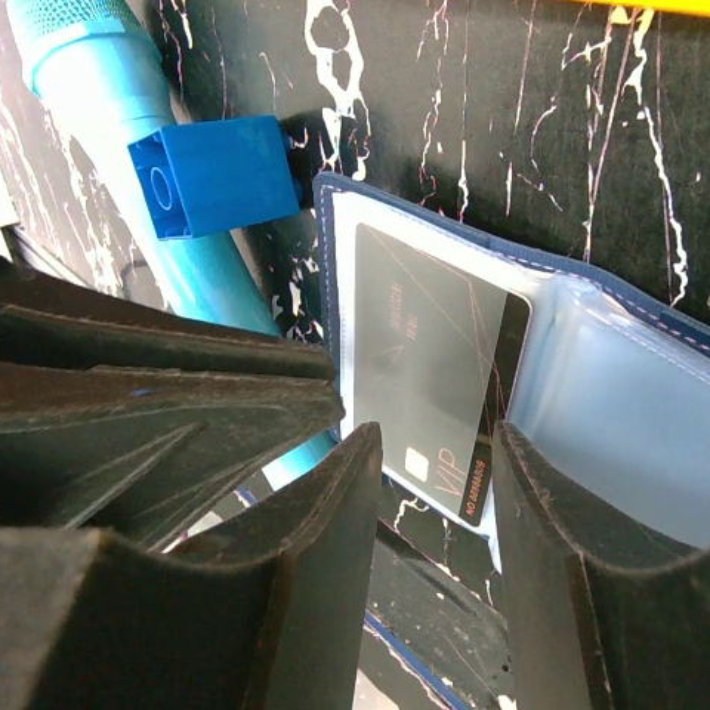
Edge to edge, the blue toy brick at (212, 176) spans 0.032 metres.
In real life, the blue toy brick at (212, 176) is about 0.048 metres long.
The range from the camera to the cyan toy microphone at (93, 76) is 0.208 metres.
